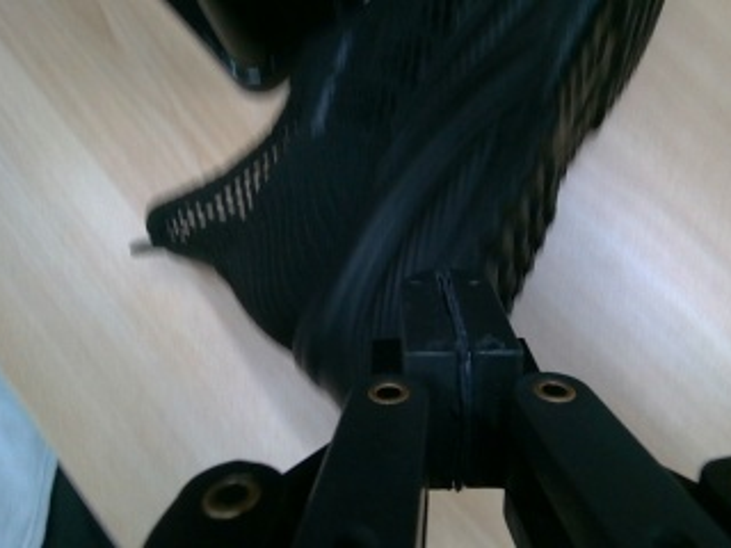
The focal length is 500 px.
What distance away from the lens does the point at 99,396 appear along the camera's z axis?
0.671ft

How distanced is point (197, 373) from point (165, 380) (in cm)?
1.3

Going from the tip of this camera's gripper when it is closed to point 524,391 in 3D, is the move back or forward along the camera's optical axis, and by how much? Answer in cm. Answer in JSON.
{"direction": "back", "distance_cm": 4.1}

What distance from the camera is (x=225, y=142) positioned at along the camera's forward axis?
0.219 metres

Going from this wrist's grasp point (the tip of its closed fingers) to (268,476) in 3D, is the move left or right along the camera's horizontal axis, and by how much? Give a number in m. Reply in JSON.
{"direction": "left", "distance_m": 0.029}

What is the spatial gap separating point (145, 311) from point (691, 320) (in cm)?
21.9

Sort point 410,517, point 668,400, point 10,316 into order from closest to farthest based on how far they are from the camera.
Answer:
1. point 410,517
2. point 668,400
3. point 10,316

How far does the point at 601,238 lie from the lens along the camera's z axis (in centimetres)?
19.5

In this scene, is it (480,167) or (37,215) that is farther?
(37,215)

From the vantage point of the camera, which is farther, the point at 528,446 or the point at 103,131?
the point at 103,131

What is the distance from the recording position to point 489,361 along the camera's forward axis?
76 millimetres

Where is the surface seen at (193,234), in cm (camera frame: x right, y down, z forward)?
(-6.0, -1.4, 17.8)

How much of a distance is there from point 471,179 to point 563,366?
0.102 metres

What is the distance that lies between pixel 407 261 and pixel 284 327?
6.1cm

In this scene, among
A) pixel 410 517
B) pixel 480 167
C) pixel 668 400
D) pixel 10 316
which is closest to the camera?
pixel 410 517

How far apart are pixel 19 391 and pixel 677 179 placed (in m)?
0.281

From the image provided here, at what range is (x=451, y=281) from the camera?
103mm

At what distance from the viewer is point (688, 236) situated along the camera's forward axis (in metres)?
0.192

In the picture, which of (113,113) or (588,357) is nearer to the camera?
(588,357)

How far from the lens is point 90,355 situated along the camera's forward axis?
0.208m

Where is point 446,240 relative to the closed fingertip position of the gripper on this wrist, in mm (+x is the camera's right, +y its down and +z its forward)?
(3, -14, 7)

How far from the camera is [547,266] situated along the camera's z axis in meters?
0.196

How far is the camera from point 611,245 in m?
0.194

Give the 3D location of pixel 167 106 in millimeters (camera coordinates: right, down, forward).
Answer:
(-87, -74, 225)

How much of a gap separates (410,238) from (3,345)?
18.8cm

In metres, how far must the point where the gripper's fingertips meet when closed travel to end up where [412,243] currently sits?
0.016

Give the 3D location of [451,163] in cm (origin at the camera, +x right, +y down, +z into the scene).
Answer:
(2.2, -2.9, 12.7)
